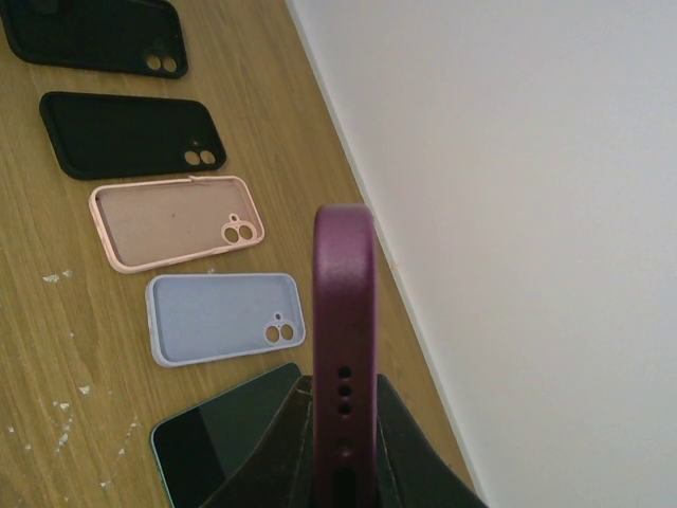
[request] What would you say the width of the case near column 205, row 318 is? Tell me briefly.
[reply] Looks like 7.5 cm.
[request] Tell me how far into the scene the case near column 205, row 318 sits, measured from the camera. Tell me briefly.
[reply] 36.4 cm.
